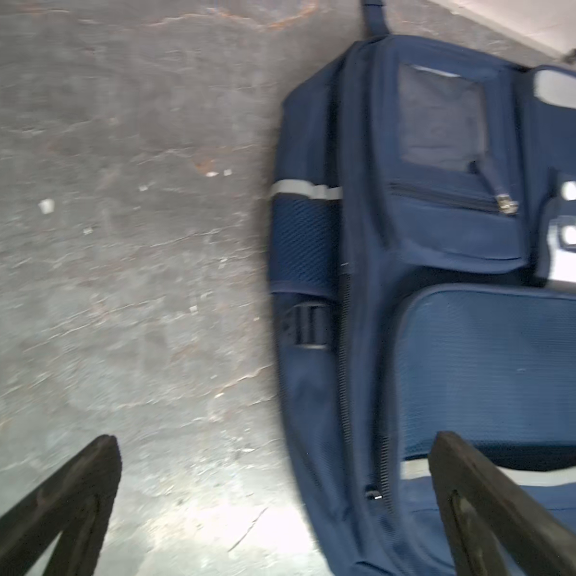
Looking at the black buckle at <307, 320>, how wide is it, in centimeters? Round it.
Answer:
4 cm
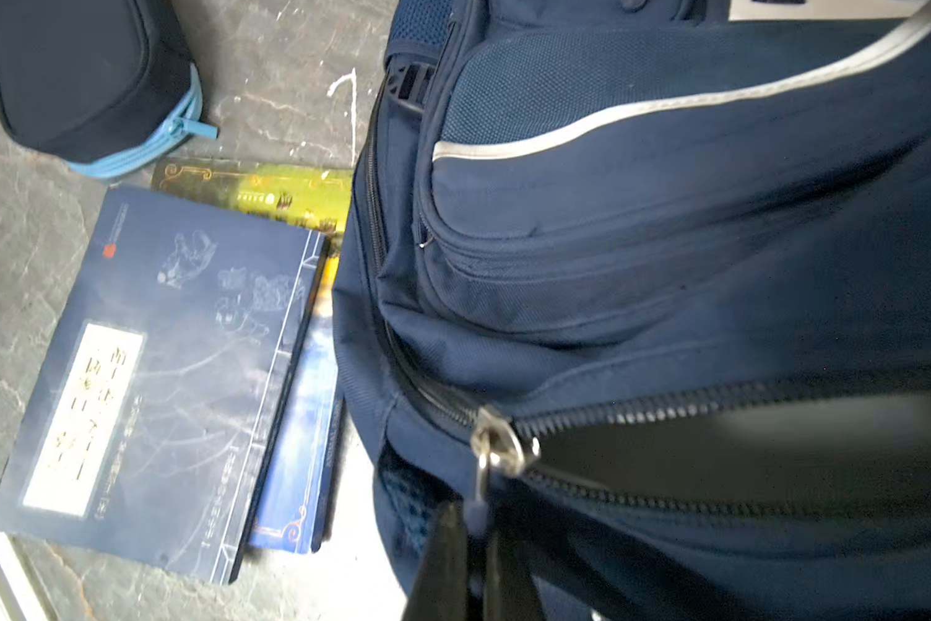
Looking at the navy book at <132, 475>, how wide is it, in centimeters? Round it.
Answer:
13 cm
